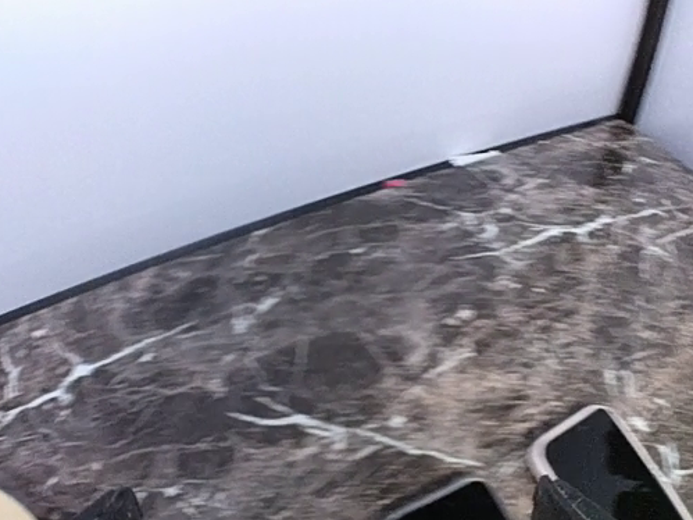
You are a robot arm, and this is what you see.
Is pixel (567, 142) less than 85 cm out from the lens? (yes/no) yes
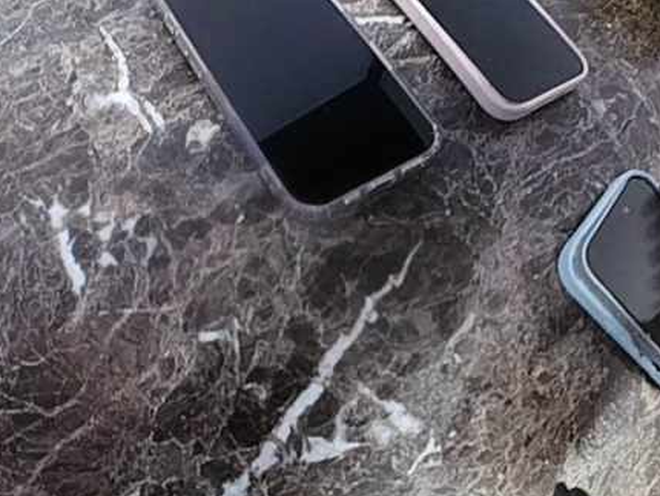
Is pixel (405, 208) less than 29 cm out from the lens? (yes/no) yes
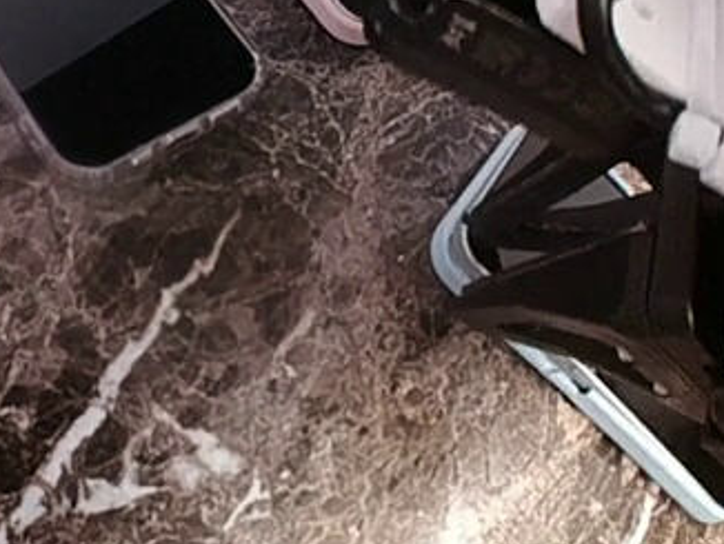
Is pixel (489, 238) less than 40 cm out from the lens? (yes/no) yes
